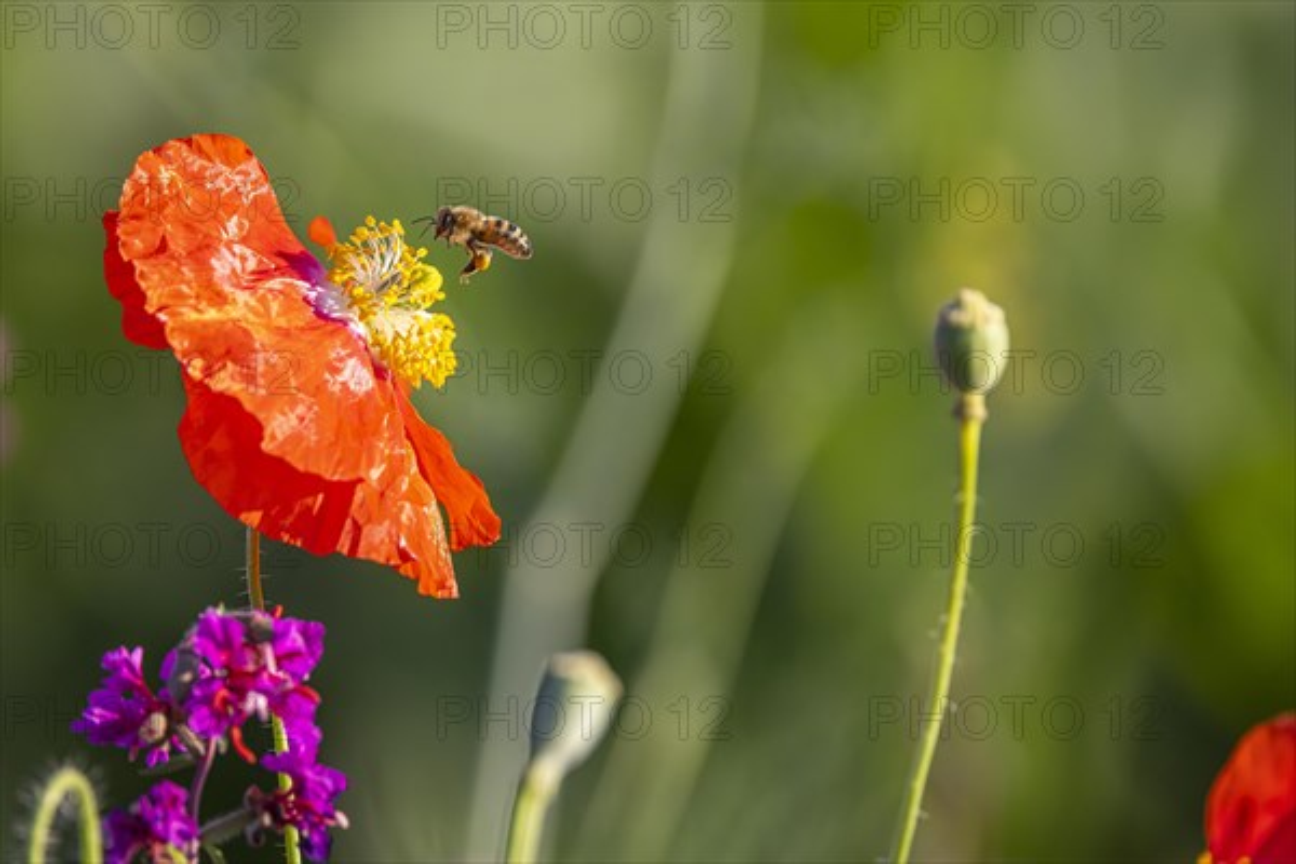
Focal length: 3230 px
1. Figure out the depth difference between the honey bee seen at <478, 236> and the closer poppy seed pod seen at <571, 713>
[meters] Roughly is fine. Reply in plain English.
About 0.15 meters.
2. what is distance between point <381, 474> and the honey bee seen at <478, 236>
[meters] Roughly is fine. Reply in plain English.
Close to 0.09 meters.
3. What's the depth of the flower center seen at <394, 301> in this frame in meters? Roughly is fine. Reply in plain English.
Maybe 0.40 meters.
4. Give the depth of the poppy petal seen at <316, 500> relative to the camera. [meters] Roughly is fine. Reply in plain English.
0.36 meters from the camera.
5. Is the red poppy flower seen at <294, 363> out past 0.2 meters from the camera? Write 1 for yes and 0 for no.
1
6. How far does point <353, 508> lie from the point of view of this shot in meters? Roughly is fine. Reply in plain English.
It's 0.36 meters away.
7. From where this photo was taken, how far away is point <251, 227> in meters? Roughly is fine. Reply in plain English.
Looks like 0.39 meters.
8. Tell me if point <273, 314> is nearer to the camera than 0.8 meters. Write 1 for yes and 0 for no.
1
